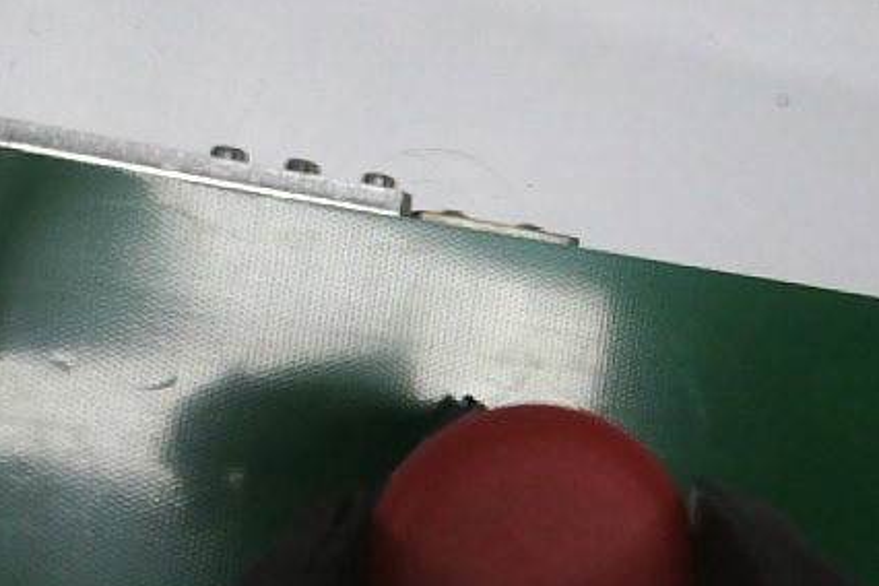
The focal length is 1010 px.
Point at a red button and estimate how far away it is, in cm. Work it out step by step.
Position in the image: (535, 556)
Opposite edges: (372, 579), (690, 579)
Apparent size = 690 - 372 = 318 px
Physical size ≈ 3.6 cm
Depth = focal length * physical size / apparent size = 1010 * 3.6 / 318 = 11.4 cm
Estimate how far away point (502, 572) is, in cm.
11.0
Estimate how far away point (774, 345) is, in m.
0.201
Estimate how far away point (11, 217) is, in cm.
17.8
